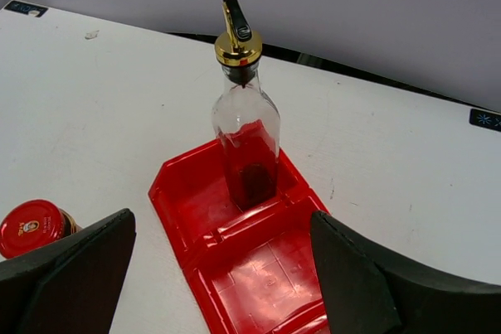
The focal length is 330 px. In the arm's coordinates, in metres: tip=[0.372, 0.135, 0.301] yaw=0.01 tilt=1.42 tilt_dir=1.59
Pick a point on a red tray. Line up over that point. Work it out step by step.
Red tray: at (247, 263)
Going straight down, the gripper lands at: (250, 313)
Gap right in the image: about -0.003 m
Gap up in the image: about 0.060 m
Image right, in the arm's axes = (cos(yaw), sin(yaw)) = (cos(0.01), sin(0.01)) = (1.000, 0.010)
Image up, in the arm's axes = (-sin(yaw), cos(yaw)) = (-0.010, 1.000)
Move = gap right * image right + gap up * image up = -0.003 * (1.000, 0.010) + 0.060 * (-0.010, 1.000) = (-0.004, 0.060) m
Target = tip + move = (0.372, 0.135) + (-0.004, 0.060) = (0.368, 0.195) m
Length of the move = sqrt((-0.004)^2 + 0.060^2) = 0.060 m
Lined up to begin with (within 0.02 m)? 0.060 >= 0.02, so no
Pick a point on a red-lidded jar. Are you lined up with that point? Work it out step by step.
Red-lidded jar: at (37, 222)
Going straight down, the gripper lands at: (250, 313)
Gap right in the image: about -0.207 m
Gap up in the image: about 0.066 m
Image right, in the arm's axes = (cos(yaw), sin(yaw)) = (cos(0.01), sin(0.01)) = (1.000, 0.010)
Image up, in the arm's axes = (-sin(yaw), cos(yaw)) = (-0.010, 1.000)
Move = gap right * image right + gap up * image up = -0.207 * (1.000, 0.010) + 0.066 * (-0.010, 1.000) = (-0.208, 0.064) m
Target = tip + move = (0.372, 0.135) + (-0.208, 0.064) = (0.164, 0.199) m
Length of the move = sqrt((-0.208)^2 + 0.064^2) = 0.218 m
Lined up (within 0.02 m)? 0.218 >= 0.02, so no
